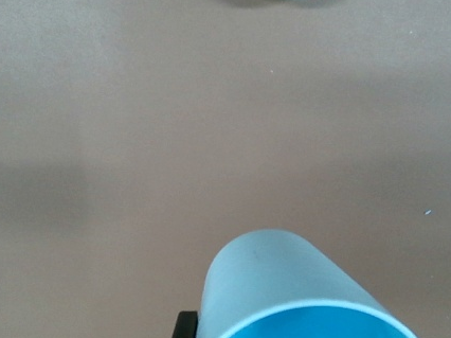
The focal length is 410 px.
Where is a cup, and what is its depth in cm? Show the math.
Pixel: (280, 306)
Endpoints: (195, 337), (415, 336)
Apparent size = sqrt((415 - 195)^2 + (337 - 336)^2) = 220 px
Actual size: about 6.7 cm
Depth = focal length * actual size / apparent size = 410 * 6.7 / 220 = 12.5 cm
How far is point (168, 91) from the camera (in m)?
0.414
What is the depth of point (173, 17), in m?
0.391
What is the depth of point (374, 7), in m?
0.399
